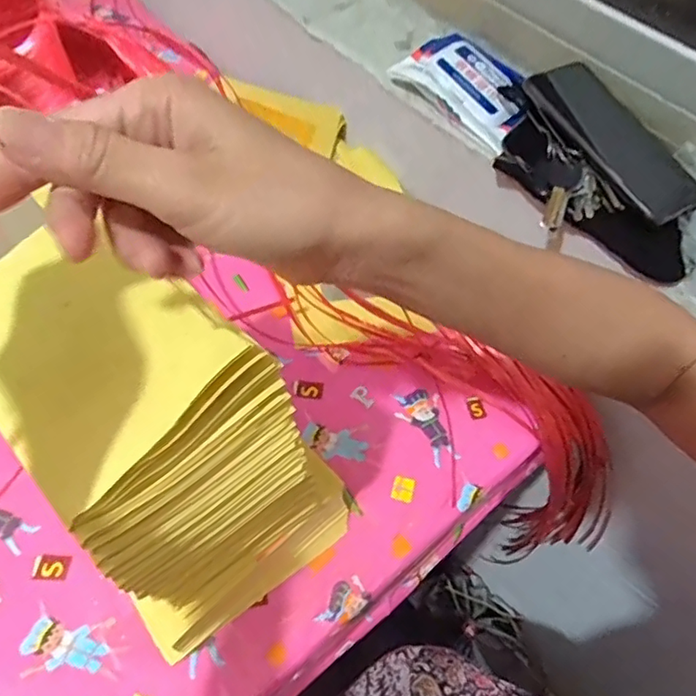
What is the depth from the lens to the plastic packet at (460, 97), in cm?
57.7
